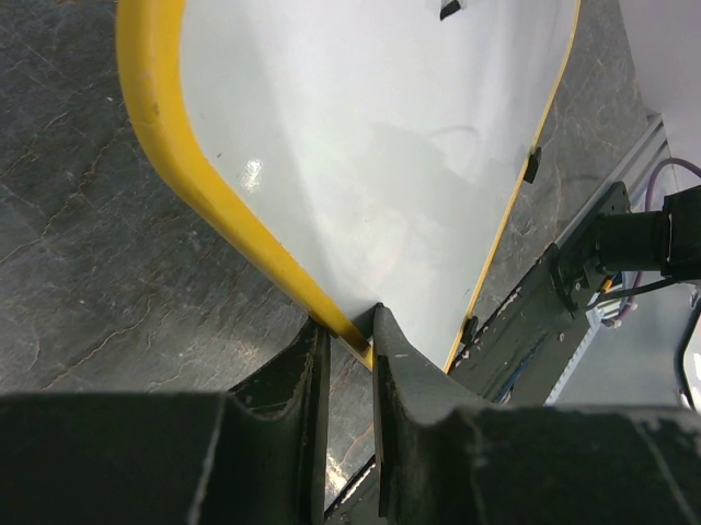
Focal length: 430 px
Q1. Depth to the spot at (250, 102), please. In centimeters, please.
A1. Looks like 7.1 centimeters.

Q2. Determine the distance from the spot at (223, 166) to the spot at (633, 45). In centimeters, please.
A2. approx 70.7 centimeters

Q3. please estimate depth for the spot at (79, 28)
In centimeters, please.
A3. It's roughly 18.7 centimeters from the lens.

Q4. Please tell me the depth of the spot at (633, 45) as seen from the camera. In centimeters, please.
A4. It's about 58.0 centimeters away.

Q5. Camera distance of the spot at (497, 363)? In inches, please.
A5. 14.5 inches, roughly.

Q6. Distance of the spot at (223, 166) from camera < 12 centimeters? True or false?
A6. true

